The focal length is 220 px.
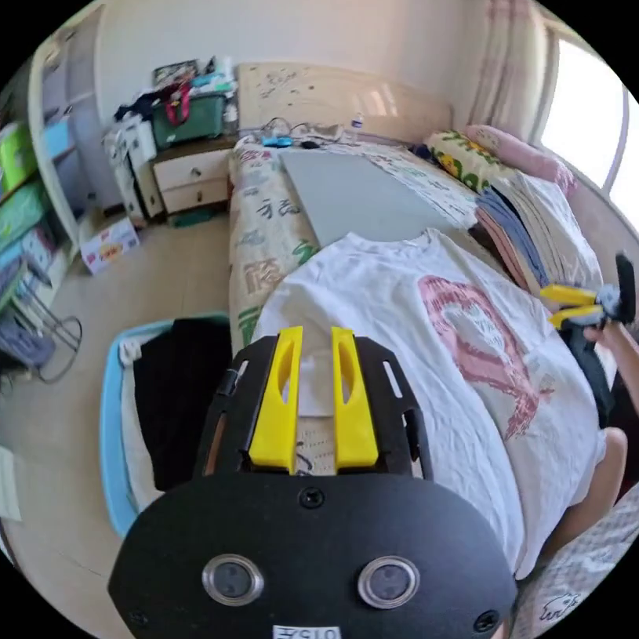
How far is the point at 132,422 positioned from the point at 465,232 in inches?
44.15

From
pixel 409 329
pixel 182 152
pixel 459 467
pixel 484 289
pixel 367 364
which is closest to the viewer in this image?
pixel 367 364

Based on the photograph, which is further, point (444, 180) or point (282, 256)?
point (444, 180)

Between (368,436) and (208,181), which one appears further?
(208,181)

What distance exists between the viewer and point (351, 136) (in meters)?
1.282

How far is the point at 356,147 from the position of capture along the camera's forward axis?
4.103ft

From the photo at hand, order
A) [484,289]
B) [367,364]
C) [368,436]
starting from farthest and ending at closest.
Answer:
1. [484,289]
2. [367,364]
3. [368,436]

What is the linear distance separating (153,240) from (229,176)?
687mm

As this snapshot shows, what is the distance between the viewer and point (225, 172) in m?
1.153

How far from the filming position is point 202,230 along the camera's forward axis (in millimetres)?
1296

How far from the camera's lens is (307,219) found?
20.79 inches

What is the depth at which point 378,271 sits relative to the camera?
402mm

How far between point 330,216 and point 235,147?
1.077 meters

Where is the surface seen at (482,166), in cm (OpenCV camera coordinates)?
(104.5, -98.6, 97.3)

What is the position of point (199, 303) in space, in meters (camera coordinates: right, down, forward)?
(-0.572, -0.081, 0.958)

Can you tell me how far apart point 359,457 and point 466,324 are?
0.382 m

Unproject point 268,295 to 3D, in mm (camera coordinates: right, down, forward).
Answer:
(-88, -42, 373)

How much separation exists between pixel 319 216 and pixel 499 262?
1.834 ft

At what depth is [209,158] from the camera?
3.436ft

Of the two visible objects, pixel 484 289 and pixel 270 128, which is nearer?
pixel 484 289

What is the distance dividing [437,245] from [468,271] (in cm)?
10.4

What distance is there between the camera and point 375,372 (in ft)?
0.295

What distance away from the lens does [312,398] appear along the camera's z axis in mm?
250
